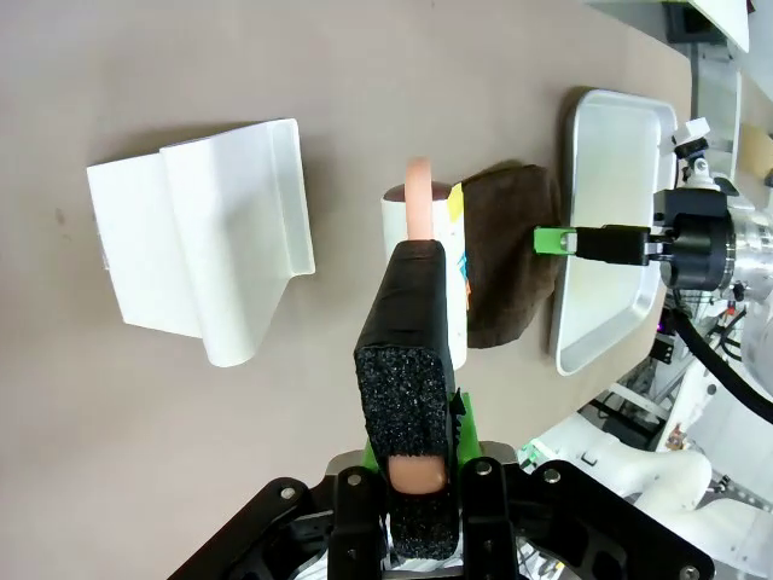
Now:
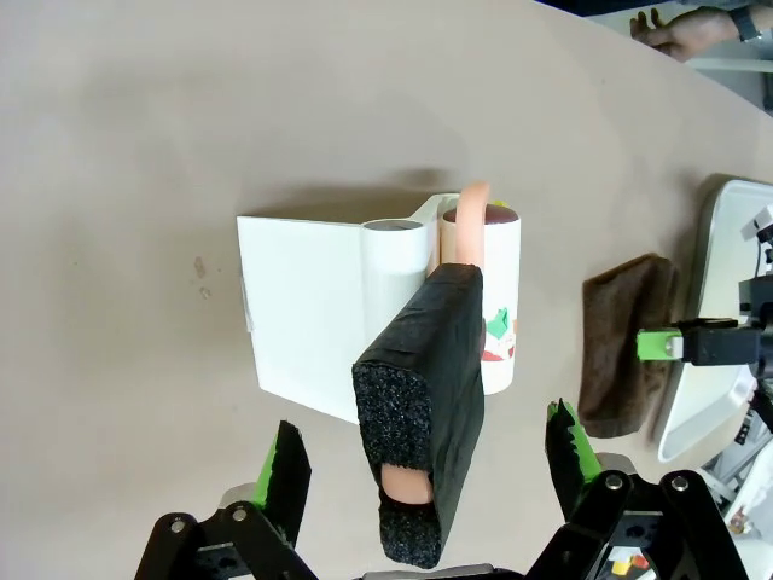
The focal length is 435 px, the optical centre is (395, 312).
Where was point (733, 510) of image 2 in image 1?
[669, 429]
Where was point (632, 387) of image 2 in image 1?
[509, 296]
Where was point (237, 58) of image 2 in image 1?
[79, 31]
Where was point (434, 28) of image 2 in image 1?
out of view
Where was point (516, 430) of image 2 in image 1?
hidden
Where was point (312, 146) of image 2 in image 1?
[145, 95]
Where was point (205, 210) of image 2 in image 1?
[60, 166]
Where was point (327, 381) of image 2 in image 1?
[171, 299]
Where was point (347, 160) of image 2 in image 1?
[177, 102]
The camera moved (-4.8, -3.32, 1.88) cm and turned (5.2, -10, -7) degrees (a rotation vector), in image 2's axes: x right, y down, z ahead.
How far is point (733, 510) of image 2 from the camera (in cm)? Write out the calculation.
Same point in image 1: (669, 429)
Lens distortion: too large to triangulate
Estimated depth ≈ 147.4 cm
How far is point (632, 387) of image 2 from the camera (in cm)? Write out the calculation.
Same point in image 1: (509, 296)
Lens distortion: too large to triangulate
Estimated depth ≈ 36.2 cm
